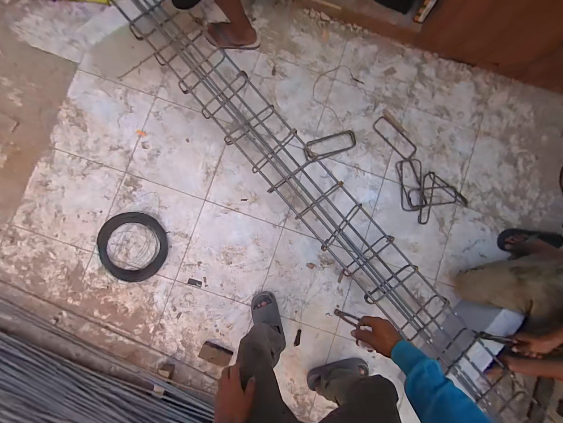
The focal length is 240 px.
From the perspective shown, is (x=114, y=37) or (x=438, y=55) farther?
(x=438, y=55)

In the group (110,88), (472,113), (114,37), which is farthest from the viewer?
(472,113)

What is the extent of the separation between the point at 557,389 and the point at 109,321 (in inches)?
84.40

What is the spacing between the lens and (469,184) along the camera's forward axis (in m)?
1.260

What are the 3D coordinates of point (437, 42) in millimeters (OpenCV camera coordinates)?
(817, -884, 1264)

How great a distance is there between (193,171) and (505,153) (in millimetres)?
1622

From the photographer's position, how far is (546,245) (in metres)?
1.152

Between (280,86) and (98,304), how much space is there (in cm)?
135.6

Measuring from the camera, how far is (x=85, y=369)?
1086 mm

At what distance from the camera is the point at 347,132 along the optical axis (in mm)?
1227

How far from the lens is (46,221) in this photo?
1.110m

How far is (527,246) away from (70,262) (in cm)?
215.1

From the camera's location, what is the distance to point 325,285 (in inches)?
45.98

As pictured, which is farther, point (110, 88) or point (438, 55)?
point (438, 55)

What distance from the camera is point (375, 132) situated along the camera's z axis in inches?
48.41

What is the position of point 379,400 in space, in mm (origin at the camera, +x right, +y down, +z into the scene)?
(281, 538, 688)

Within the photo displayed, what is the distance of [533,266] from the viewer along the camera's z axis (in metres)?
0.963

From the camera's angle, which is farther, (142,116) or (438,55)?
(438,55)

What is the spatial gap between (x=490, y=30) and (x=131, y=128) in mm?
1728

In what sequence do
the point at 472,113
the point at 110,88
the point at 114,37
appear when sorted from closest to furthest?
1. the point at 114,37
2. the point at 110,88
3. the point at 472,113

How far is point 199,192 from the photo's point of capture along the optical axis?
115.8 centimetres

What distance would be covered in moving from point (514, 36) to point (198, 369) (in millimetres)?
2049

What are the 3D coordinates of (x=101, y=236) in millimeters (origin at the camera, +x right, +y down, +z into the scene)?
(-833, 115, 1117)
